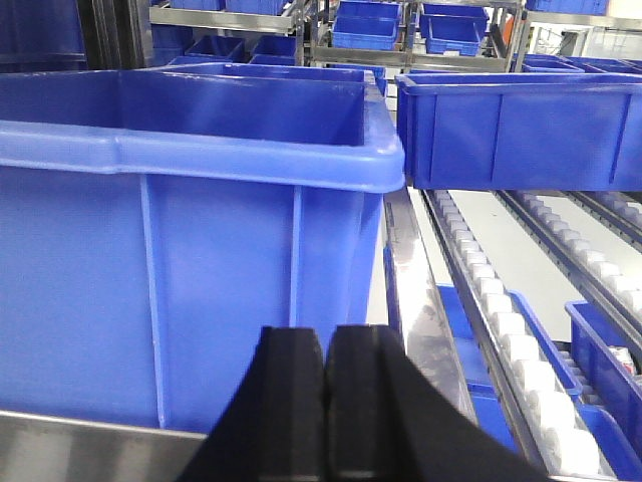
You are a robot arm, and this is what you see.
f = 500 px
What distance separates the steel rail at (81,447) from the camera (cm)? Use a full sentence. Answer: The distance from the camera to the steel rail at (81,447) is 27.7 centimetres.
Need the farther of the large blue bin at (201,252) and pixel (39,426) from the camera. Use a full sentence. Answer: Of the large blue bin at (201,252) and pixel (39,426), the one with the larger depth is pixel (39,426).
depth of pixel (385,340)
In cm, please. Use a full sentence. Answer: Pixel (385,340) appears at a camera distance of 10.3 centimetres.
checking depth order, pixel (525,463) or pixel (174,97) nearer the camera? Use a full sentence. Answer: Weighing pixel (525,463) against pixel (174,97) for camera distance, the nearer is pixel (525,463).
Judging from the image, how far is the steel rail at (81,447) from the large blue bin at (201,252) (cm)? Use a full sentence. Answer: Taking depth into account, the steel rail at (81,447) and the large blue bin at (201,252) are 13.7 centimetres apart.
Distance of pixel (60,156) from the lens (cm)? Use a full sentence. Answer: In this image, the depth of pixel (60,156) is roughly 21.1 centimetres.
